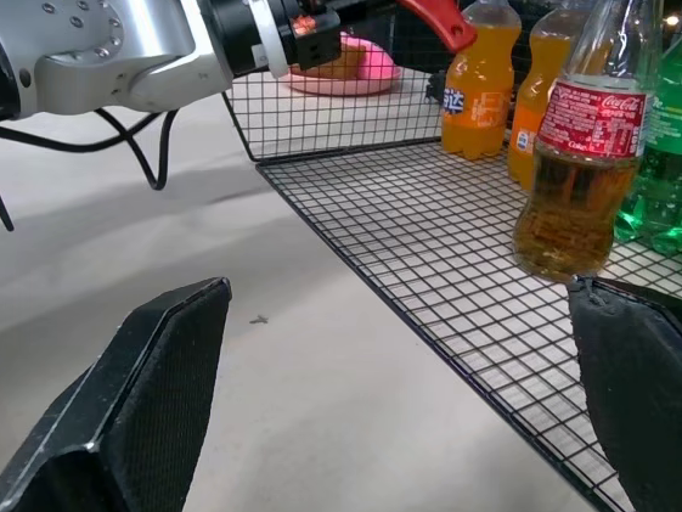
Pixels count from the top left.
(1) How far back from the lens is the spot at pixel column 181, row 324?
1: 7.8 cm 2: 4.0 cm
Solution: 1: 7.8 cm
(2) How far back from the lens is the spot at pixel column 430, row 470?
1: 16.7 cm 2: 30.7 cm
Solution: 1: 16.7 cm
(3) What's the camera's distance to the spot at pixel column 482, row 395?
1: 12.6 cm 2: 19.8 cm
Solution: 2: 19.8 cm
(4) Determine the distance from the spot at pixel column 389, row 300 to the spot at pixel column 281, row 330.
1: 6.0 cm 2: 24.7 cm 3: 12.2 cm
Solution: 1: 6.0 cm
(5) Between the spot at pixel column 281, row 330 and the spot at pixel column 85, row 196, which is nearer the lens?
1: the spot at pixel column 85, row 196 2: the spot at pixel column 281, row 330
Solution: 2: the spot at pixel column 281, row 330
